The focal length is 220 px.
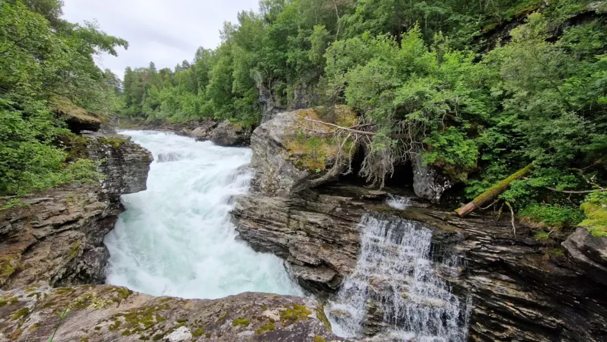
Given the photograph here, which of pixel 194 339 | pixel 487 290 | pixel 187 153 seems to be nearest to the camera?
pixel 194 339

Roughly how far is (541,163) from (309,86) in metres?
14.8

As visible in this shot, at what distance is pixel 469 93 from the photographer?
8.65 meters

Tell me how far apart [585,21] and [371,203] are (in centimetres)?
1120

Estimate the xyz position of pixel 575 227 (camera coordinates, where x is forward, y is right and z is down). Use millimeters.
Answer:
(5738, 7117, 1475)

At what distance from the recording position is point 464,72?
877cm

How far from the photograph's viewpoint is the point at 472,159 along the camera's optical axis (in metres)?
7.88

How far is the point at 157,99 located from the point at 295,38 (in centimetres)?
4292

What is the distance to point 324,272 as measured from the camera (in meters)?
7.86

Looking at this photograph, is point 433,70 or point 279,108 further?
point 279,108

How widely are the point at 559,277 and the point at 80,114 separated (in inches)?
675

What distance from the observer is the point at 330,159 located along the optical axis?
9539 millimetres

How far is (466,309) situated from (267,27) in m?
26.2

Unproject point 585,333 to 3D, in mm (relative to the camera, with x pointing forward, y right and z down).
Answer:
(5000, 6431, 3719)

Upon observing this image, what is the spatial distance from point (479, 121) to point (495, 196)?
10.1ft

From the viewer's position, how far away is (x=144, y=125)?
48.0 meters

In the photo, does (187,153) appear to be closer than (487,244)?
No

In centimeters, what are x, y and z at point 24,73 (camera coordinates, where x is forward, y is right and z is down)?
(522, -664, -232)

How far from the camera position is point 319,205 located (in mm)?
9398

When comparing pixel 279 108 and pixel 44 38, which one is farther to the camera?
pixel 279 108

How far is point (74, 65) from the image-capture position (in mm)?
8305

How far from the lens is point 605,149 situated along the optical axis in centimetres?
594

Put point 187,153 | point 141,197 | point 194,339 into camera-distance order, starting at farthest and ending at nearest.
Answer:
point 187,153
point 141,197
point 194,339
